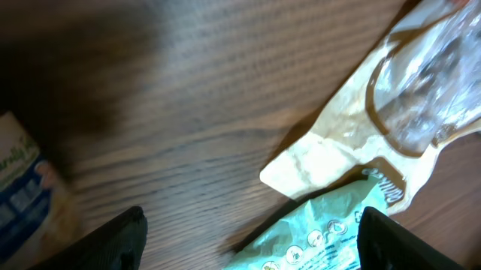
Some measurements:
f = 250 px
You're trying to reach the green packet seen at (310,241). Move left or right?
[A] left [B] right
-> B
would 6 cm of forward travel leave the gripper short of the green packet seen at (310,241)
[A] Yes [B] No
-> B
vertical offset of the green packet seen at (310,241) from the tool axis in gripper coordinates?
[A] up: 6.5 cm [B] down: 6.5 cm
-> B
